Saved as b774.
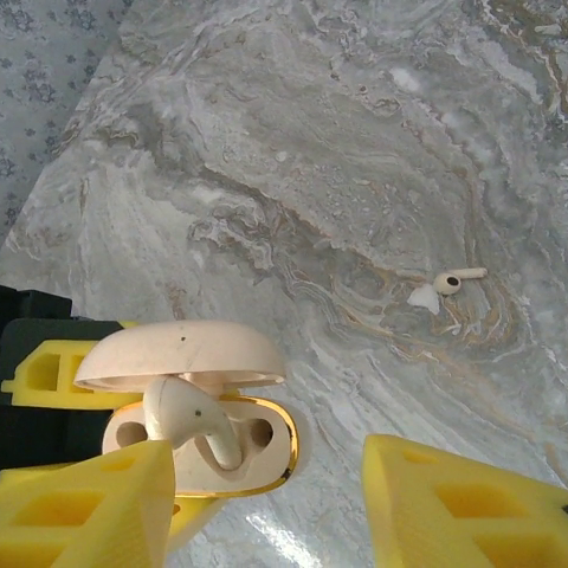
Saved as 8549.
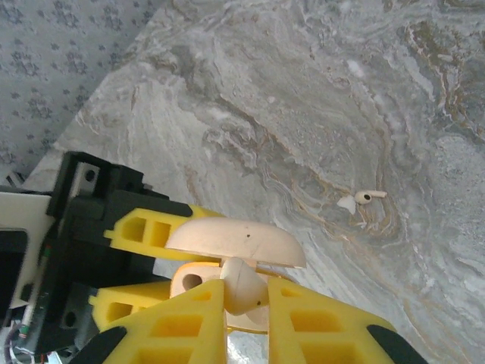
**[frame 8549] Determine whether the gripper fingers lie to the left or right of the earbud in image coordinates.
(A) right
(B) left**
(B)

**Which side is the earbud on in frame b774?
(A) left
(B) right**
(A)

